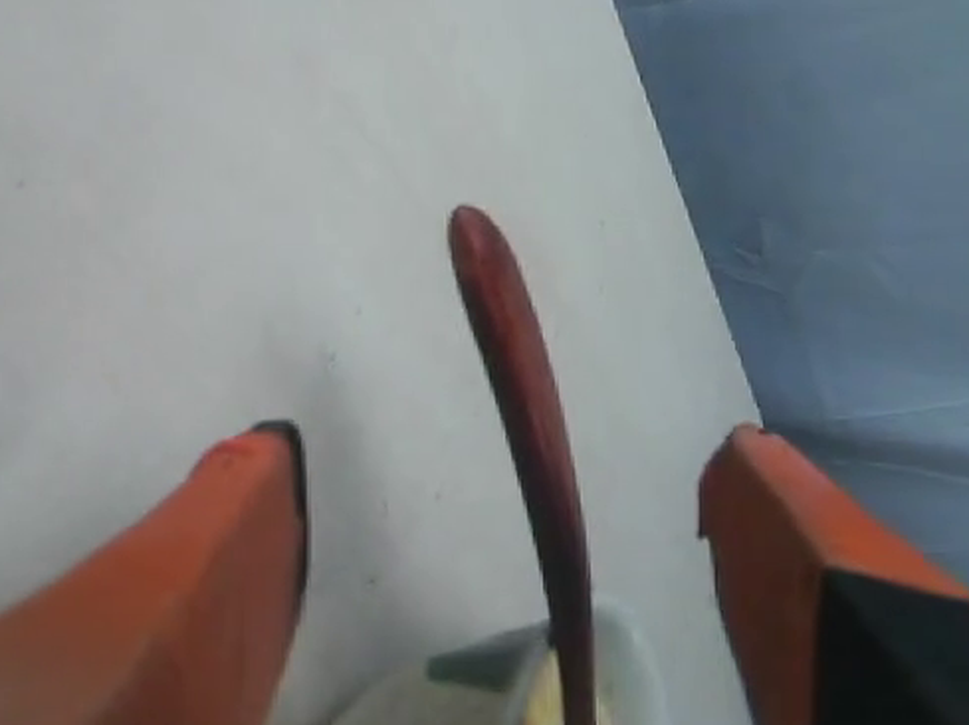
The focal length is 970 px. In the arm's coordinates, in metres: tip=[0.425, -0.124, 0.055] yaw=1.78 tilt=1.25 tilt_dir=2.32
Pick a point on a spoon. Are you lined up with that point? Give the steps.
Spoon: at (500, 315)
Where the gripper would land if lowered straight down: (97, 474)
Gap right in the picture ≈ 0.012 m
Gap up in the picture ≈ 0.022 m
Picture right, in the arm's axes = (cos(yaw), sin(yaw)) = (cos(1.78), sin(1.78)) = (-0.208, 0.978)
Picture up, in the arm's axes = (-sin(yaw), cos(yaw)) = (-0.978, -0.208)
Move = gap right × picture right + gap up × picture up = 0.012 × (-0.208, 0.978) + 0.022 × (-0.978, -0.208) = (-0.024, 0.007) m
Target = tip + move = (0.425, -0.124) + (-0.024, 0.007) = (0.401, -0.117) m
Length of the move = √((-0.024)² + 0.007²) = 0.025 m
Lined up (within 0.02 m)? 0.025 ≥ 0.02, so no
